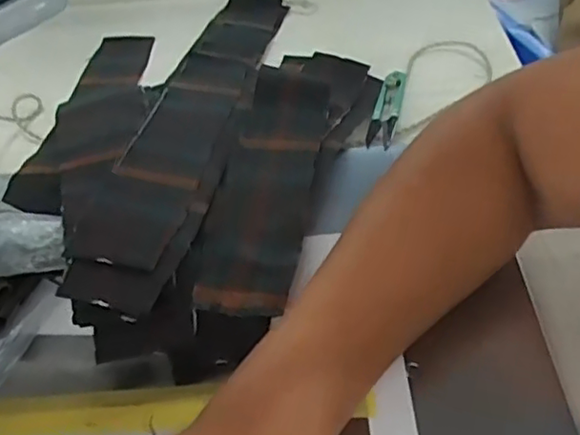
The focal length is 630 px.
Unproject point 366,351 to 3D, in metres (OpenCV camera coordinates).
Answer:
(0.035, 0.061, 0.288)

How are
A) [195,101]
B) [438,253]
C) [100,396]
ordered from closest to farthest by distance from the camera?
[438,253] < [100,396] < [195,101]

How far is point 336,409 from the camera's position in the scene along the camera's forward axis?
0.909 feet

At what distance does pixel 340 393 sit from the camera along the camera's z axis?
0.279m

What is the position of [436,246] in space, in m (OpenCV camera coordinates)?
(0.073, 0.014, 0.310)

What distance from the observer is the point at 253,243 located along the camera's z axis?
38.4 centimetres

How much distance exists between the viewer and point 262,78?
1.638ft

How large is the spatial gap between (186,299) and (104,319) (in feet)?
0.148

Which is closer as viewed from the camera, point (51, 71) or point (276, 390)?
point (276, 390)

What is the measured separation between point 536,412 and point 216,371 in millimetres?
191

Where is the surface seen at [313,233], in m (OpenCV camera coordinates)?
(0.015, 0.010, 0.408)

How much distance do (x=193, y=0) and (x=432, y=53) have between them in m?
0.296

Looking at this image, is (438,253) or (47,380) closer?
(438,253)

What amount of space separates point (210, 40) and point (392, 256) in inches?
14.58

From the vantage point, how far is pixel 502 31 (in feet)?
1.974

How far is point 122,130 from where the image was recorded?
478mm

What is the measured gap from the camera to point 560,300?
37.8 cm

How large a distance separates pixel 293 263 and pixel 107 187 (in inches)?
5.33

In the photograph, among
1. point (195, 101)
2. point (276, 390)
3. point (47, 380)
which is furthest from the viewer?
point (195, 101)

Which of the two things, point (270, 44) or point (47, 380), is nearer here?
point (47, 380)

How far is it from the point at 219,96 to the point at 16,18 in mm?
165

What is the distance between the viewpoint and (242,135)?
0.459m

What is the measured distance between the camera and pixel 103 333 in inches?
13.61
